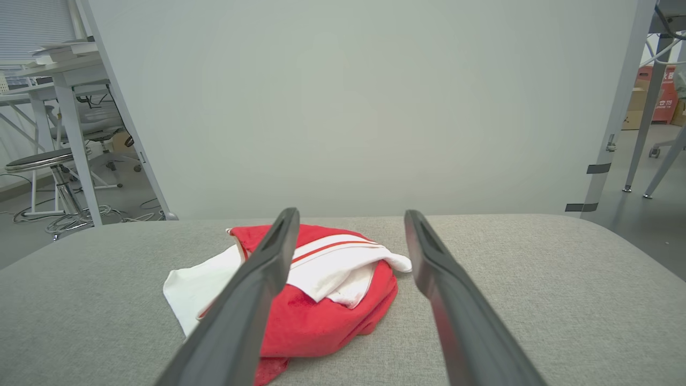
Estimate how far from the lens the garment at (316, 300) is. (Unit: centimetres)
Close to 24.6 cm.
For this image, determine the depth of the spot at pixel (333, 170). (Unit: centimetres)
The camera is 67.6 cm from the spot at pixel (333, 170).
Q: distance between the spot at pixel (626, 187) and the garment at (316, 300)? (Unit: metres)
Somewhere around 1.762 m.
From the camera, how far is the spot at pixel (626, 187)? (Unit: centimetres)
Estimated at 125.1 cm.
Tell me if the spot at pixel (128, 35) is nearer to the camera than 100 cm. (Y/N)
Y.
